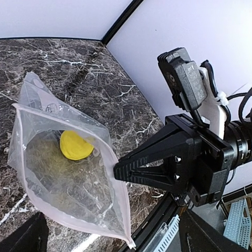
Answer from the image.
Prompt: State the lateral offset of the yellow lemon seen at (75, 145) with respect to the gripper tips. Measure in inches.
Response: Left: 3.1 in

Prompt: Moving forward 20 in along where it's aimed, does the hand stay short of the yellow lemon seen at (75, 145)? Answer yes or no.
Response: No

